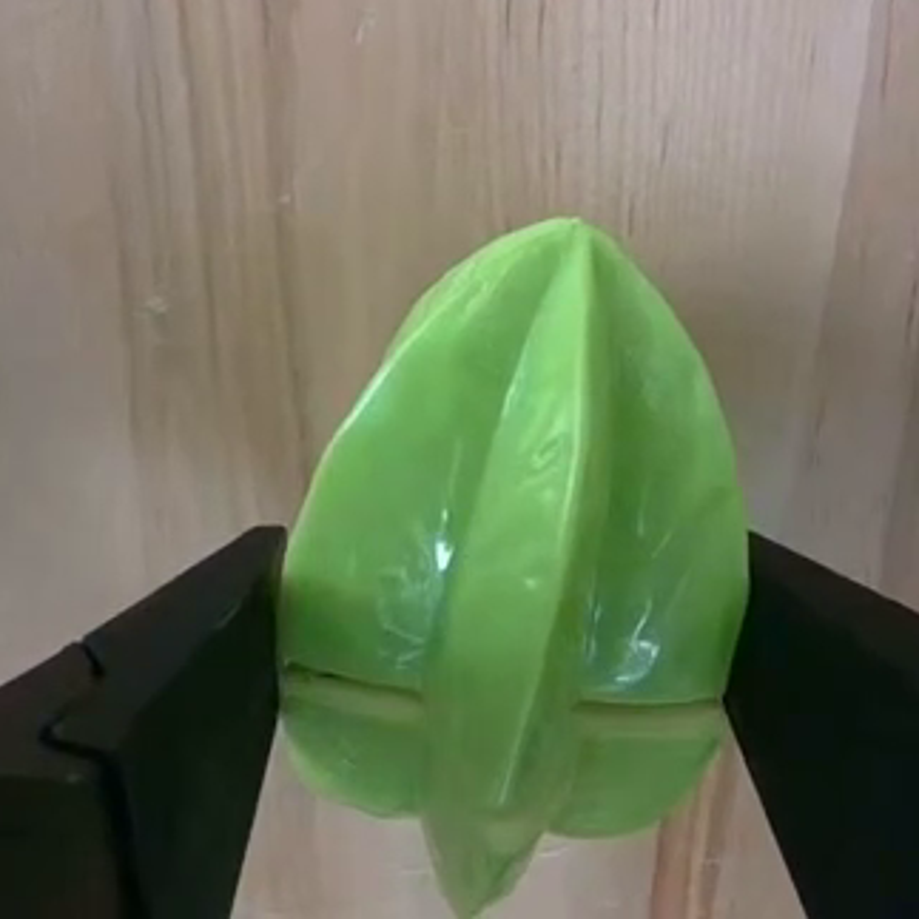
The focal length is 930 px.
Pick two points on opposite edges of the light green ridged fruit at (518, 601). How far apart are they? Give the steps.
Physical size ~ 5.8 cm
Edges: (389, 343), (634, 831)
Size in the image = sqrt((634 - 389)**2 + (831 - 343)**2) = 546 px
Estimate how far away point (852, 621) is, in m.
0.080
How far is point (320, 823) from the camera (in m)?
0.149
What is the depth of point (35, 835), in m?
0.049
